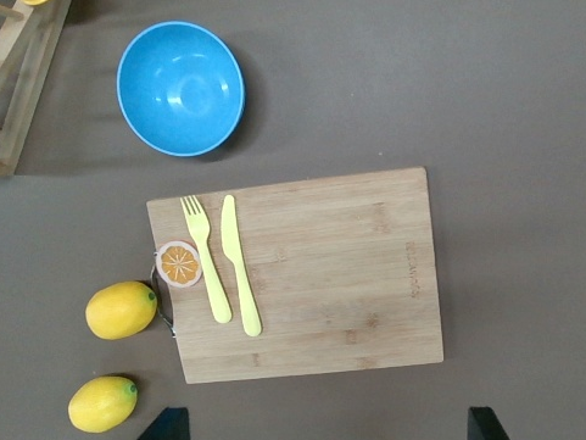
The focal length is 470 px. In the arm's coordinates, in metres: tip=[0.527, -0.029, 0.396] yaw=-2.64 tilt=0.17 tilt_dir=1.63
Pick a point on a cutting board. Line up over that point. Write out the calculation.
Cutting board: at (321, 271)
Going straight down, the gripper lands at: (374, 211)
Gap right in the image ≈ -0.065 m
Gap up in the image ≈ -0.070 m
Image right, in the arm's axes = (cos(yaw), sin(yaw)) = (cos(-2.64), sin(-2.64)) = (-0.877, -0.481)
Image up, in the arm's axes = (-sin(yaw), cos(yaw)) = (0.481, -0.877)
Move = gap right * image right + gap up * image up = -0.065 * (-0.877, -0.481) + (-0.070) * (0.481, -0.877) = (0.023, 0.093) m
New position = tip + move = (0.527, -0.029) + (0.023, 0.093) = (0.550, 0.064) m
Length of the move = sqrt(0.023^2 + 0.093^2) = 0.096 m
Already lined up (within 0.02 m)? 0.096 >= 0.02, so no
